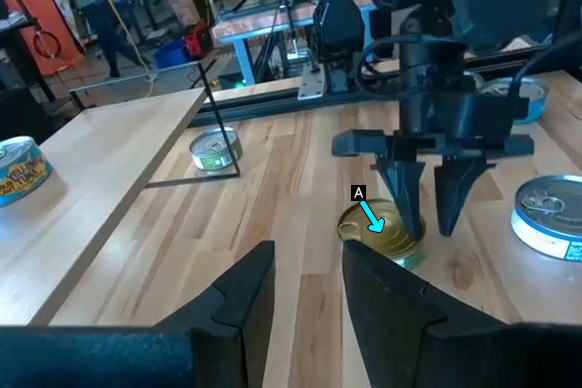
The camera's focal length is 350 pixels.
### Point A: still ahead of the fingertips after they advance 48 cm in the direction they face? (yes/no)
No

